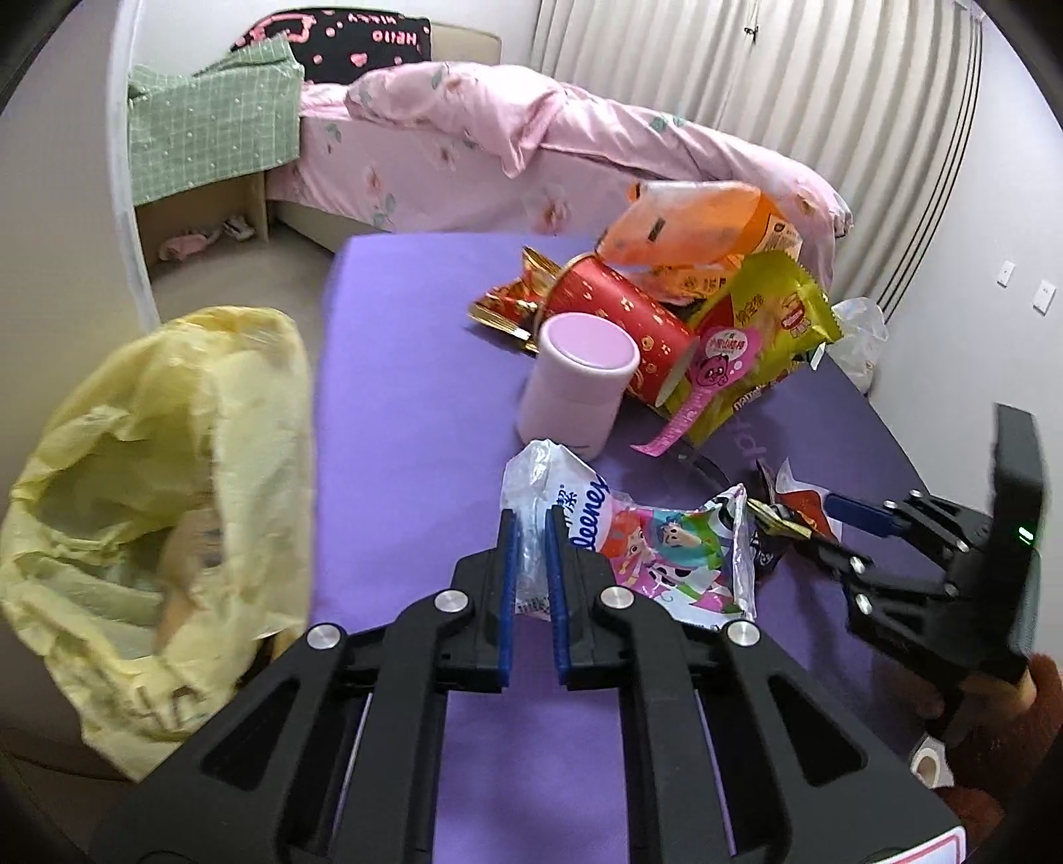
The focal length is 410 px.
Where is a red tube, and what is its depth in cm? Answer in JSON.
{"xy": [618, 320], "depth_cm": 21.4}
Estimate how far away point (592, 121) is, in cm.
57.7
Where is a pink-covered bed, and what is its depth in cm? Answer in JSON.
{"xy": [499, 147], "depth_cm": 59.9}
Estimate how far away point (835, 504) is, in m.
0.190
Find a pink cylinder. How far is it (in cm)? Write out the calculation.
Location: (579, 393)
Endpoints: (532, 372), (622, 395)
Span in the image = √((622 - 532)² + (395 - 372)²) = 93 px
Actual span ≈ 4.4 cm
Depth = focal length · actual span / span in the image = 410 · 4.4 / 93 = 19.4 cm
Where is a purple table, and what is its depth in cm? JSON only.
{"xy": [412, 399], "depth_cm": 23.3}
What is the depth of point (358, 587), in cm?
15.4
